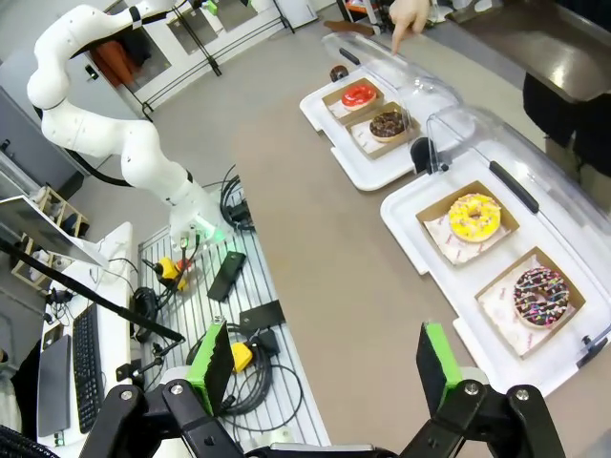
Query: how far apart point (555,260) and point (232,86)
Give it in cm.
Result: 351.1 cm
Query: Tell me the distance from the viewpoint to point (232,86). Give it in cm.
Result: 335.6 cm
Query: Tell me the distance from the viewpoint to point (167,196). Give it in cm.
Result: 93.5 cm
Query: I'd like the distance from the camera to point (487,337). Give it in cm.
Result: 46.5 cm
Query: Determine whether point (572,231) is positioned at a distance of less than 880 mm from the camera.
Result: Yep
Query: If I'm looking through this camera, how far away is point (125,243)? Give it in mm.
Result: 1169 mm
